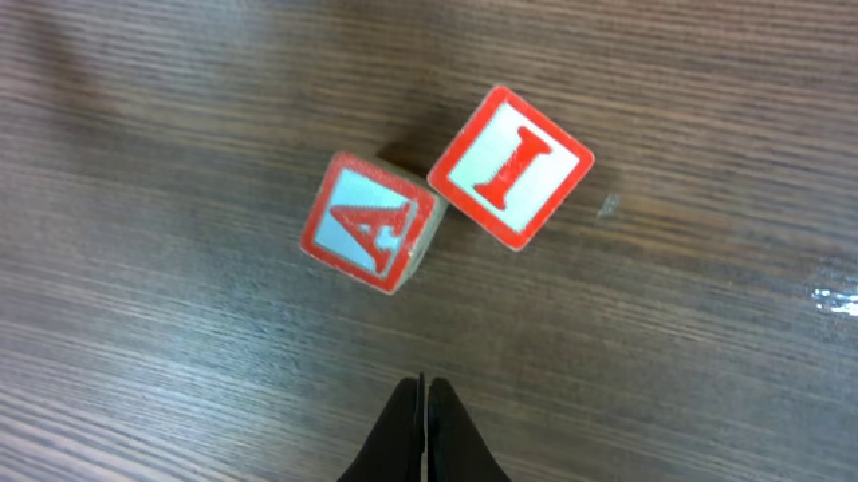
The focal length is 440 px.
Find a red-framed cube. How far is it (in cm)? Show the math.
Position in the image: (514, 165)
Opposite edges: (473, 218), (548, 119)
Size in the image = √((548 − 473)² + (218 − 119)²) = 124 px
True size ≈ 2.9 cm
Depth = focal length × true size ÷ size in the image = 440 × 2.9 ÷ 124 = 10.3 cm
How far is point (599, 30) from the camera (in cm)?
12.4
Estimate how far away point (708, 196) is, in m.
0.125
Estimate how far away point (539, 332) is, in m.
0.140
